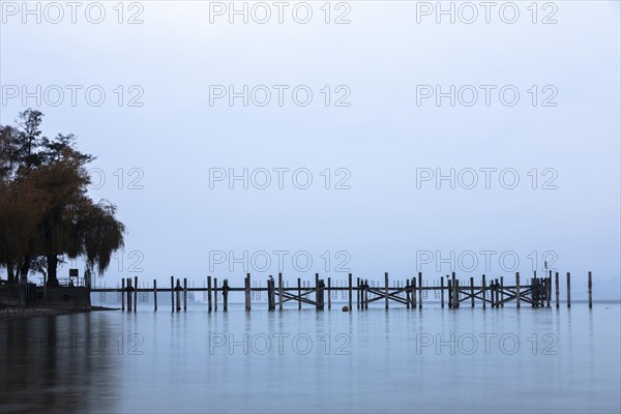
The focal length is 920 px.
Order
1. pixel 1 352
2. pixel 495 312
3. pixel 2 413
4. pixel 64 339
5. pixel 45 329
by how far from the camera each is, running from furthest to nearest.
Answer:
pixel 495 312 > pixel 45 329 > pixel 64 339 > pixel 1 352 > pixel 2 413

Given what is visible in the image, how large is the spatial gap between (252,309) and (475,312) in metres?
23.0

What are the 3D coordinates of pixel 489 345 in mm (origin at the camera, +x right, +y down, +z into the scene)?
(4892, 3786, 25266)

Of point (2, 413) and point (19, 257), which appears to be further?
point (19, 257)

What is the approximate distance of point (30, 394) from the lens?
45.4 feet

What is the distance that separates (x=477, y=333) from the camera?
102ft

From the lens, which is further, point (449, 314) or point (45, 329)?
point (449, 314)

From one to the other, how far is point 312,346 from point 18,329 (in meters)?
13.7

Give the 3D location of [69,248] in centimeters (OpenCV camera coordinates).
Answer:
(-1500, 261, 5747)

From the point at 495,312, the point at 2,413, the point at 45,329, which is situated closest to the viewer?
the point at 2,413

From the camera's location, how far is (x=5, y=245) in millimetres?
47938

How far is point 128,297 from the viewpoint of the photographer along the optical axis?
69.7 m

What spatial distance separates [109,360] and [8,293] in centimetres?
3905

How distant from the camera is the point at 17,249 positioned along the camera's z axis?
48.1m

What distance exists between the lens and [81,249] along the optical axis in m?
59.1

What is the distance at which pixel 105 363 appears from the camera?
18953 millimetres

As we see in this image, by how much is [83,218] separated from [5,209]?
37.9 feet

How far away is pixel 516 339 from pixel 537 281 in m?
47.5

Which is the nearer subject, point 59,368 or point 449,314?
point 59,368

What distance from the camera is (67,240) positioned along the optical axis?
56.5 meters

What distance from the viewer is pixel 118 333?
31531mm

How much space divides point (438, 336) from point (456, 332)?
2.41 m

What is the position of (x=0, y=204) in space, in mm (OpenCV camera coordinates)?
(-15874, -133, 47219)
